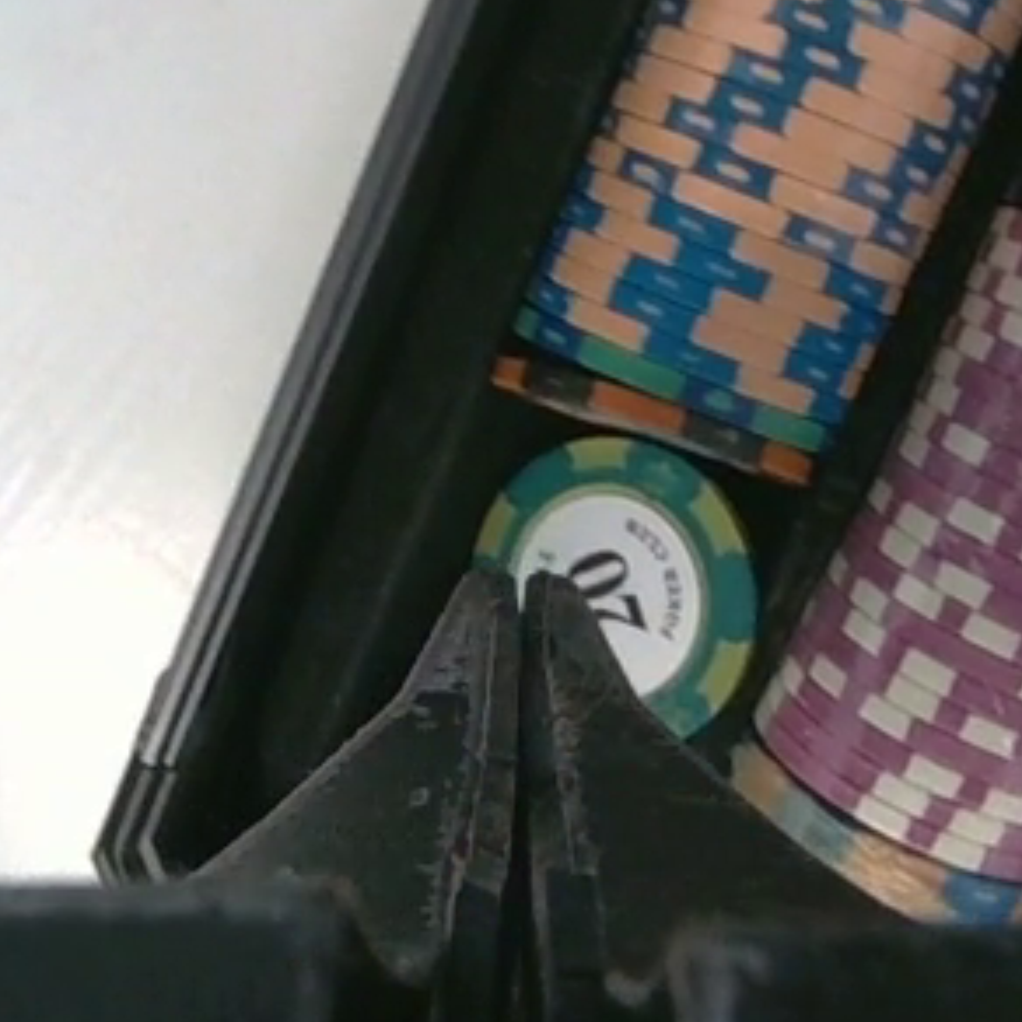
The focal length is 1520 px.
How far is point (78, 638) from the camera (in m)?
0.23
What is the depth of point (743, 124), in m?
0.15
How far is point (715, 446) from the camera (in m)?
0.16
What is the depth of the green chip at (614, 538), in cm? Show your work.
True size ≈ 3.5 cm
Edge pixels: (529, 465), (749, 656)
Size in the image = √((749 - 529)² + (656 - 465)²) = 291 px
Distance from the camera = focal length × true size / size in the image = 1520 × 3.5 / 291 = 18.3 cm
